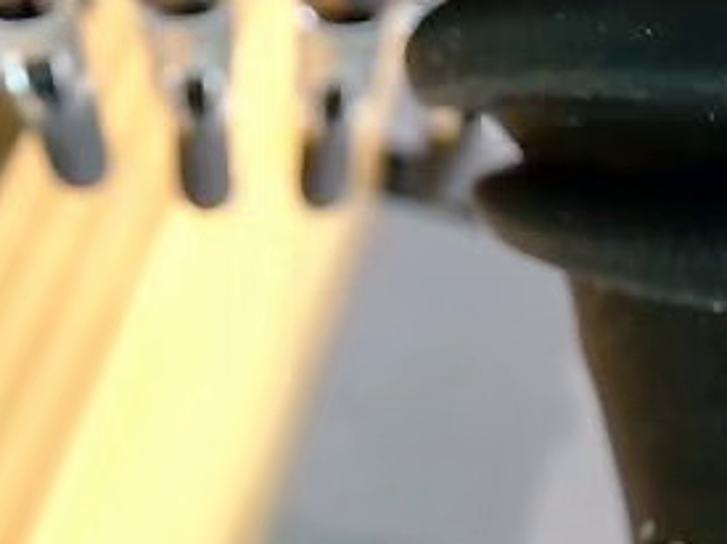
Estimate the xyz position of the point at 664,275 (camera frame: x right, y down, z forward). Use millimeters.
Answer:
(20, 1, 58)

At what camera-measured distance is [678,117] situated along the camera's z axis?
5.6cm

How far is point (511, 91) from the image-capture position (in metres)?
0.065

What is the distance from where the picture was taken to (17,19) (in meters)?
0.125

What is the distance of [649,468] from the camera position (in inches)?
2.66

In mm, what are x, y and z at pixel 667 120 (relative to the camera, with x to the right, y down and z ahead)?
(19, -9, 57)

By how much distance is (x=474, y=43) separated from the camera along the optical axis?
2.56 inches

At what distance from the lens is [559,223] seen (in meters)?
0.065

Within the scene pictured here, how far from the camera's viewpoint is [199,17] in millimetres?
137

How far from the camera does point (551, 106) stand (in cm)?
6.4

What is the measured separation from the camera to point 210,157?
0.162 m
